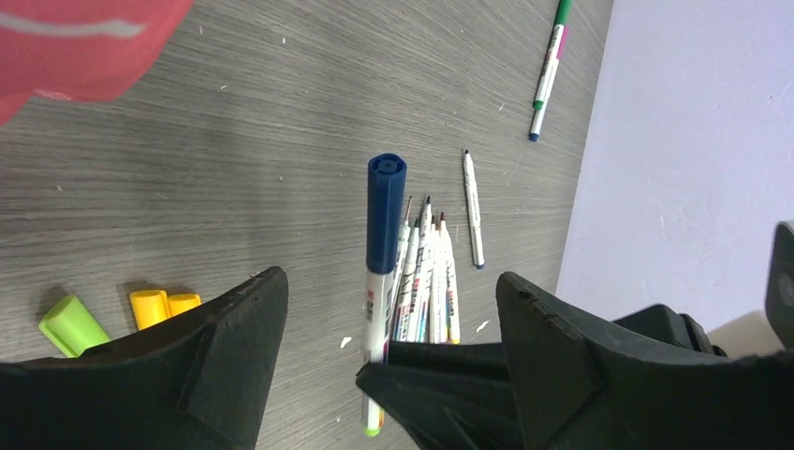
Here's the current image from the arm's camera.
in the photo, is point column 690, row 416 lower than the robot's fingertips Yes.
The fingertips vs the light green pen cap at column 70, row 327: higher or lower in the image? Higher.
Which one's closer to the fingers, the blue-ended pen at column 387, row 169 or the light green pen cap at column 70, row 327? The blue-ended pen.
